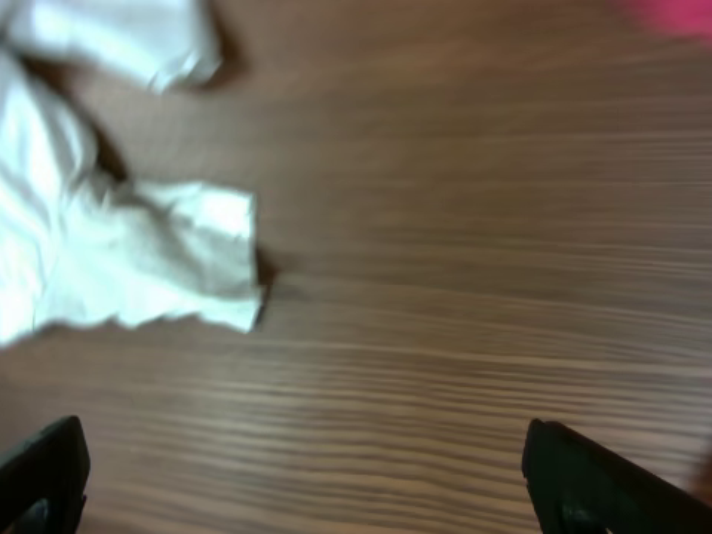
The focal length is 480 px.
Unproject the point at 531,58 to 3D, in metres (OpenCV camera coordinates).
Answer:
(0.068, -0.081, 0.191)

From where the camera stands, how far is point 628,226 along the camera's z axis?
197 millimetres

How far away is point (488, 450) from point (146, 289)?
19.1 cm

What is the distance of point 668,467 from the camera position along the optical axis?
21.5 centimetres

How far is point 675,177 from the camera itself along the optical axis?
0.622 ft

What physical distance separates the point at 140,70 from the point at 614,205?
216mm

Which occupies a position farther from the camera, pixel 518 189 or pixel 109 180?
pixel 109 180

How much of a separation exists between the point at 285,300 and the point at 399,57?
0.123 meters

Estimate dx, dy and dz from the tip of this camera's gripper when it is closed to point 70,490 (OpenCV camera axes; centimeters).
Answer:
(-4.4, 0.6, -1.1)

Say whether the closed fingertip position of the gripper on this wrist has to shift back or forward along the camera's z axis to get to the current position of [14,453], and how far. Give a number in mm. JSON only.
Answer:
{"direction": "back", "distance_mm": 25}

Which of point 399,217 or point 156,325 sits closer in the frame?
point 399,217

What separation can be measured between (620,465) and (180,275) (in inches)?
8.45

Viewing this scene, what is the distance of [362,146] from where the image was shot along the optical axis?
0.213 meters

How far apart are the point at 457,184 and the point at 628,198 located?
64mm

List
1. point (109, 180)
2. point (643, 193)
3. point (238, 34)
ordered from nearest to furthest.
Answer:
1. point (643, 193)
2. point (238, 34)
3. point (109, 180)

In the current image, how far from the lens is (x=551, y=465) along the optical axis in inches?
3.50

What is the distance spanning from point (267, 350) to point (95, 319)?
0.110m

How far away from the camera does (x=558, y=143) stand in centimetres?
19.6

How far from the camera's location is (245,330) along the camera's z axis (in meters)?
0.246

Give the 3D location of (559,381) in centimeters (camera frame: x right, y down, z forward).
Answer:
(8.8, 5.0, 21.7)

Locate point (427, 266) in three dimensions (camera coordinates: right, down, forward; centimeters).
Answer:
(3.2, 0.0, 21.9)

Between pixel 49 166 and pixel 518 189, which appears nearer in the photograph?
pixel 518 189

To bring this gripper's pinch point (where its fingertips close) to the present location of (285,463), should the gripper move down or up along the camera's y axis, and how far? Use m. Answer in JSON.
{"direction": "down", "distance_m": 0.073}

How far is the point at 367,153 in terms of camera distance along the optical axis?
0.700ft

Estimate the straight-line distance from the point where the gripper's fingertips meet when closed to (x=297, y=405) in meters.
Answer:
0.162

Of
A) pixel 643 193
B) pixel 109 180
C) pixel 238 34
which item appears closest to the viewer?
pixel 643 193

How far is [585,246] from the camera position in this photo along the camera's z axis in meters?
0.202
